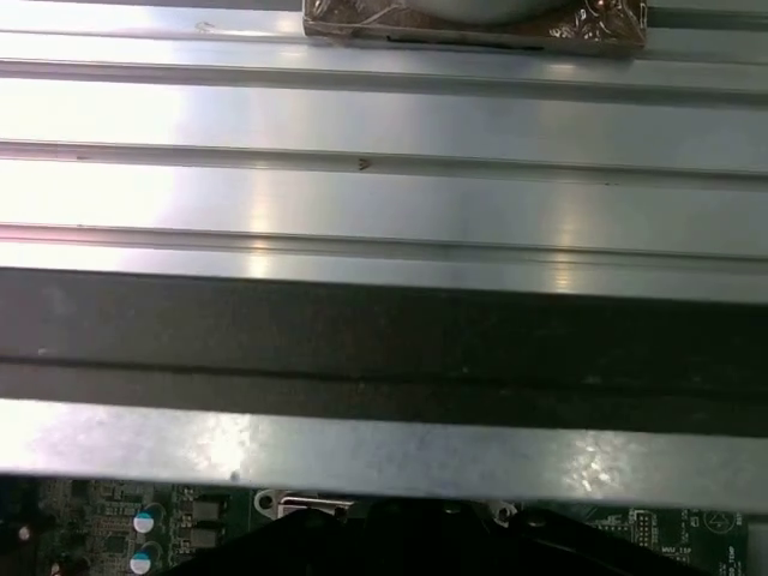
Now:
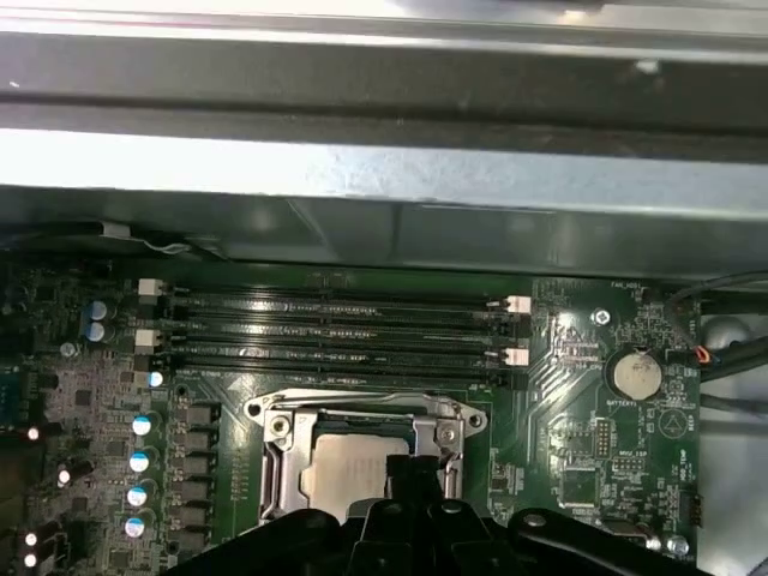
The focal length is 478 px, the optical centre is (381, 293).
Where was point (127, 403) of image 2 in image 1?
[128, 494]
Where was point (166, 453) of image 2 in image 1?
[169, 549]
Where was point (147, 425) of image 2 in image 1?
[149, 522]
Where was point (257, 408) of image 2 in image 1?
[268, 500]
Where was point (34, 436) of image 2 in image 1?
[25, 536]
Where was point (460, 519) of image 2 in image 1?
on the gripper
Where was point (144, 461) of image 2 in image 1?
[146, 562]
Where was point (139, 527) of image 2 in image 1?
out of view
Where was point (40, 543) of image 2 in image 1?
out of view
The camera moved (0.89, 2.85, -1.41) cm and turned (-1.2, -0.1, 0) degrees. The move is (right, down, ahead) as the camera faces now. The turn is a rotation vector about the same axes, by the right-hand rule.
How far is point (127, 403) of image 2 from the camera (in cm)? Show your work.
In image 1: (128, 494)
Lens distortion: small
Without the rotation = (128, 494) rotated by (1.2, 0.1, 0) degrees = (131, 482)
Disparity in y = 482 − 403 = 79 px
Pixels from centre = 482 − 293 = 189 px
Depth = (focal length × move down − pixels from centre × move ahead) / disparity = (478 × 2.85 − 189 × (-1.41)) / 79 = (1362.3 − (-266.49)) / 79 = 1628.79 / 79 = 20.6 cm
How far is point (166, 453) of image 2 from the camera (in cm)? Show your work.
In image 1: (169, 549)
Lens distortion: small
Without the rotation = (169, 549) rotated by (1.2, 0.1, 0) degrees = (172, 536)
Disparity in y = 536 − 453 = 83 px
Pixels from centre = 536 − 293 = 243 px
Depth = (focal length × move down − pixels from centre × move ahead) / disparity = (478 × 2.85 − 243 × (-1.41)) / 83 = (1362.3 − (-342.63)) / 83 = 1704.93 / 83 = 20.5 cm
